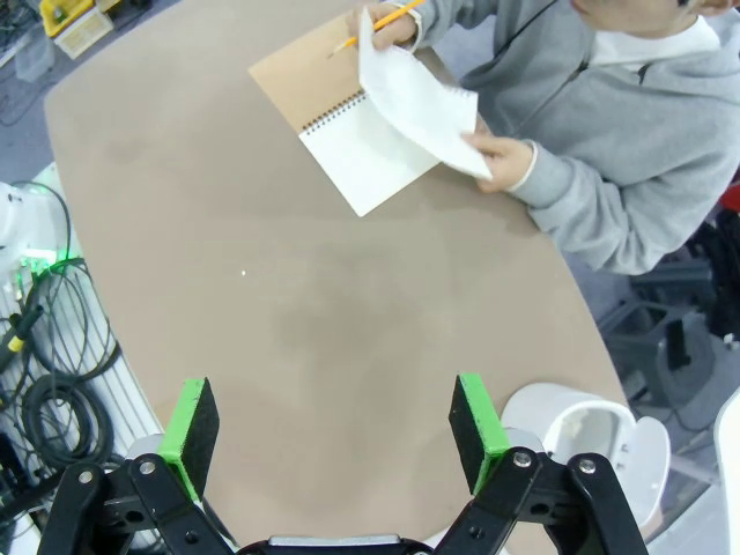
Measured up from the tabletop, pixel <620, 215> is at 0.062m.
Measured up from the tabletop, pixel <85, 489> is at 0.450m.
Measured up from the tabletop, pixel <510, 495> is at 0.448m.
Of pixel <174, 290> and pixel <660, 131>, pixel <660, 131> is higher.
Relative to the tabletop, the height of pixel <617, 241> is 0.056m.
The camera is 0.532m above the tabletop.
